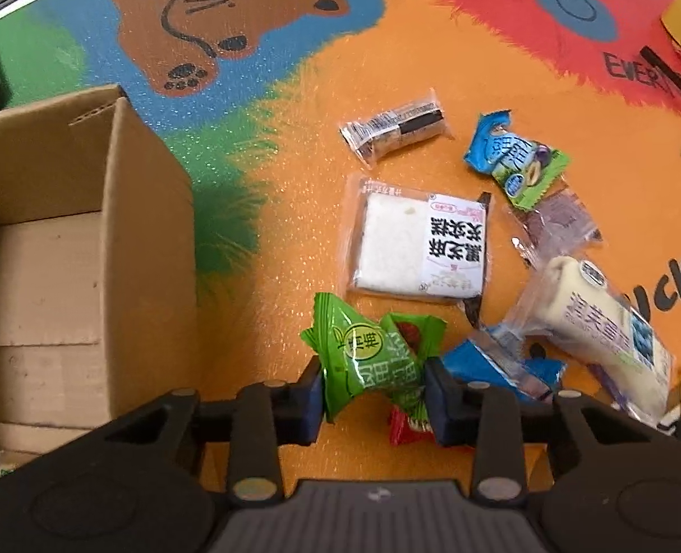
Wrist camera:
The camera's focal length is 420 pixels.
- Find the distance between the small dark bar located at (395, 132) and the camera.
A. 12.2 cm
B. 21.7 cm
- B
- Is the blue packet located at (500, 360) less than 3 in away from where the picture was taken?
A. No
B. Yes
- A
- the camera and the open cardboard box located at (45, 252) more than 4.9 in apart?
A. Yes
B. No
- A
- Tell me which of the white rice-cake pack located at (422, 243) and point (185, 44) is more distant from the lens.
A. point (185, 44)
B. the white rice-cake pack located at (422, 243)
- A
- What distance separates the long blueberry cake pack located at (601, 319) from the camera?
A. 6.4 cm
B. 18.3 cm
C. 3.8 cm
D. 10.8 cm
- B
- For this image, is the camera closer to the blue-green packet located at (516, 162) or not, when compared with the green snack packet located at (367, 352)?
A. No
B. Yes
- A
